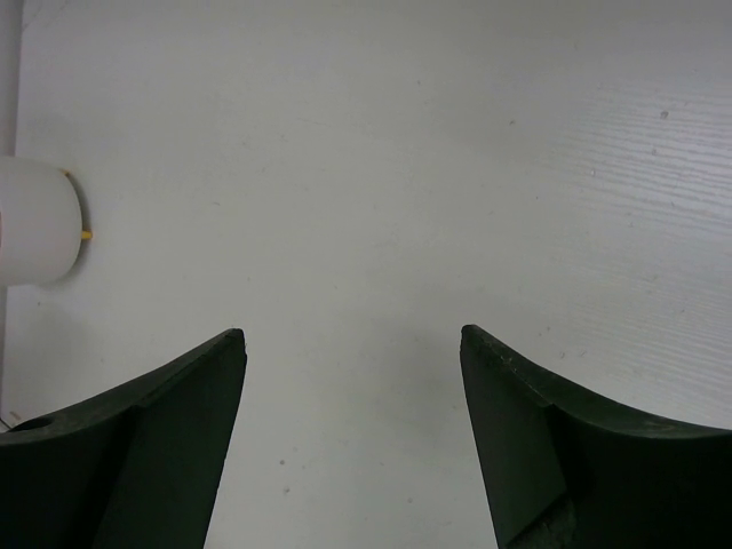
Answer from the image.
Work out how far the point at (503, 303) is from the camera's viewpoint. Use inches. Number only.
12.2
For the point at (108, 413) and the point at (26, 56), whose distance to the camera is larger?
point at (26, 56)
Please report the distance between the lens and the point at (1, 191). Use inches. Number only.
17.8
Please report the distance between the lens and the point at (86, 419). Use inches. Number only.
3.0
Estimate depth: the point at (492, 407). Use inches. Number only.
4.4
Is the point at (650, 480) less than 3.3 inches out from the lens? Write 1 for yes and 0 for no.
1
